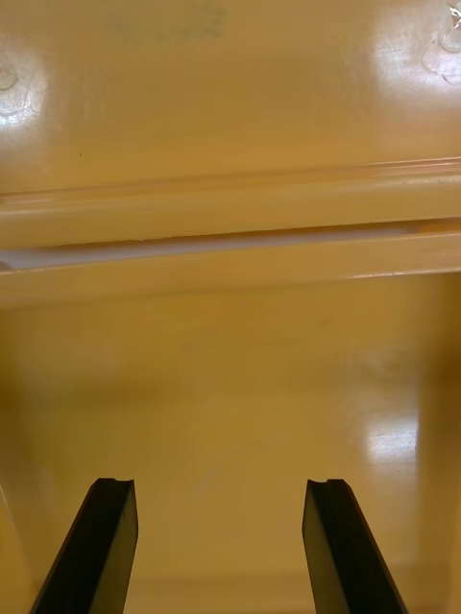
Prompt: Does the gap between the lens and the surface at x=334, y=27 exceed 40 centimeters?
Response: no

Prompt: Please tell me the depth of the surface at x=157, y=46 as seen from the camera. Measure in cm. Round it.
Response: 17 centimeters

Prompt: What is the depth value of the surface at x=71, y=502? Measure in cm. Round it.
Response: 25 centimeters

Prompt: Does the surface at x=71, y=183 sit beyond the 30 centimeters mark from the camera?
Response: no

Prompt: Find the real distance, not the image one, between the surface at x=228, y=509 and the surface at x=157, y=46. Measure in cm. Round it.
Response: 27 centimeters

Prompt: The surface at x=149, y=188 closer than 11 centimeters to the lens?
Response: no

